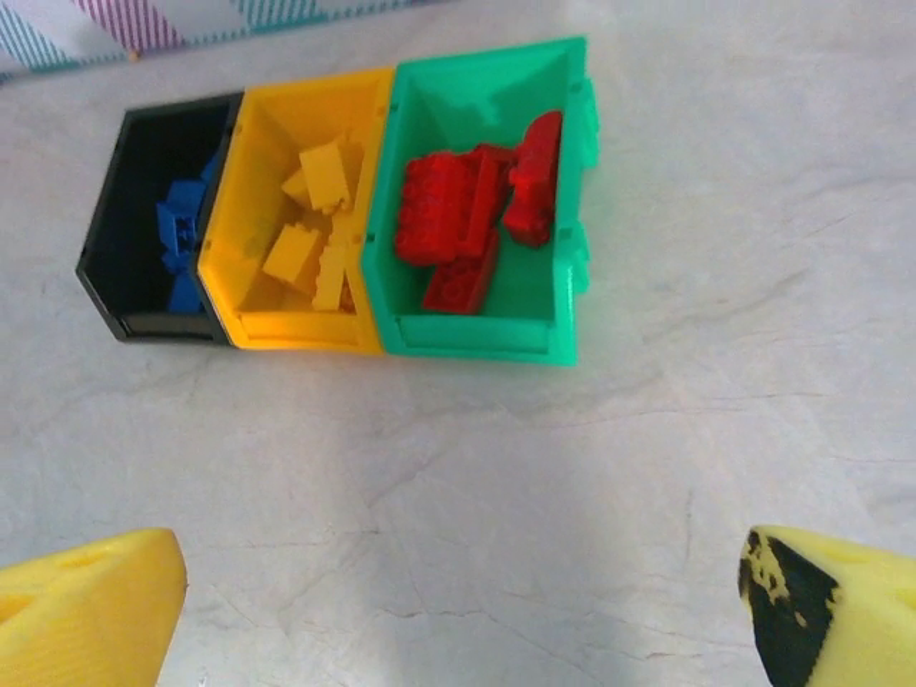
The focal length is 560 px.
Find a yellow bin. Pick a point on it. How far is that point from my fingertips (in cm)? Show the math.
Where the fingertips would meet: pixel (460, 557), depth ≈ 9.3 cm
Yellow bin: pixel (284, 286), depth ≈ 43.2 cm
Ahead = object depth - fingertip depth = 43.2 - 9.3 = 33.9 cm
Right of the fingertips ≈ -13.0 cm
Down from the fingertips ≈ -8.0 cm
Straight-line distance = √(ahead² + right² + down²) = √(33.9² + (-13.0)² + (-8.0)²) = 37.2 cm
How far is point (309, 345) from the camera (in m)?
0.379
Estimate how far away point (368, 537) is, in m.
0.362
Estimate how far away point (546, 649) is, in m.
0.309
